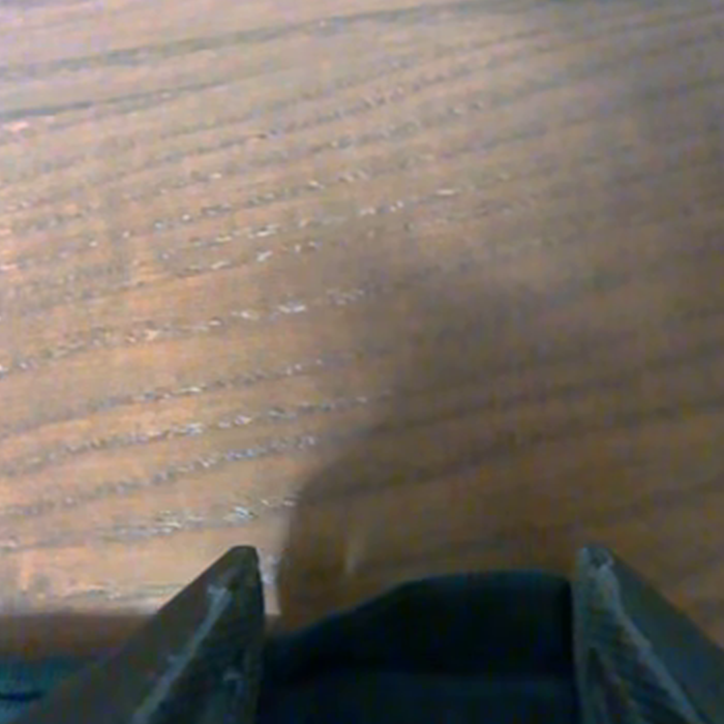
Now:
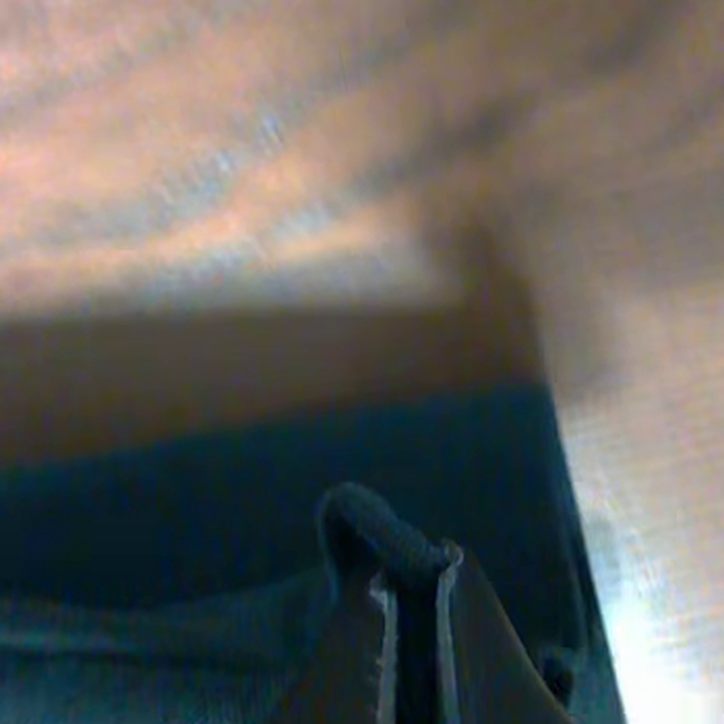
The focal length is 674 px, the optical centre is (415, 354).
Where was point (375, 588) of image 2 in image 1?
on the gripper
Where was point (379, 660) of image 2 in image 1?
on the gripper
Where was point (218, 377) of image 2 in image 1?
out of view
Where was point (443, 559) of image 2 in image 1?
on the gripper
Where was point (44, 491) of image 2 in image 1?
out of view
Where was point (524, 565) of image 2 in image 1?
out of view
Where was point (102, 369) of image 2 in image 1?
out of view
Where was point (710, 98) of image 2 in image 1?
out of view
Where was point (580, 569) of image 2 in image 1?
out of view
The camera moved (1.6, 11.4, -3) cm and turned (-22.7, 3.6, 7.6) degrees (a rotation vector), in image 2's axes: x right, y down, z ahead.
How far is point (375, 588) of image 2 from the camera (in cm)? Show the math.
In image 1: it moves with the camera, so can't triangulate
Depth ~ 8.0 cm
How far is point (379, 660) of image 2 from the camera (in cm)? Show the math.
In image 1: it moves with the camera, so can't triangulate
Depth ~ 6.7 cm
